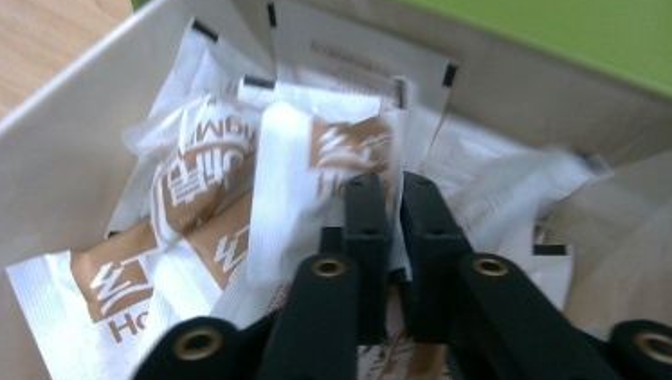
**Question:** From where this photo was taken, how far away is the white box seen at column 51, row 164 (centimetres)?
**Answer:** 9.2 cm

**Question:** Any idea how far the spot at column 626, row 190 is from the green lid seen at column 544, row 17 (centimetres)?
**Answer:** 5.1 cm

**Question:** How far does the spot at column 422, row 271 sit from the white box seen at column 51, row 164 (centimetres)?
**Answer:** 8.7 cm

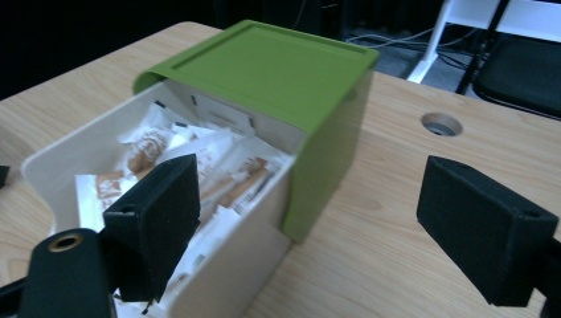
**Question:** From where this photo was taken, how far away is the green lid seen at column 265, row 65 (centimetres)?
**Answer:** 22.4 cm

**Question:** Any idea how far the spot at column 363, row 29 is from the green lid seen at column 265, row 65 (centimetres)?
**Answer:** 203.2 cm

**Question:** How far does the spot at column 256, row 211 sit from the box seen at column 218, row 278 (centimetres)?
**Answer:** 3.9 cm

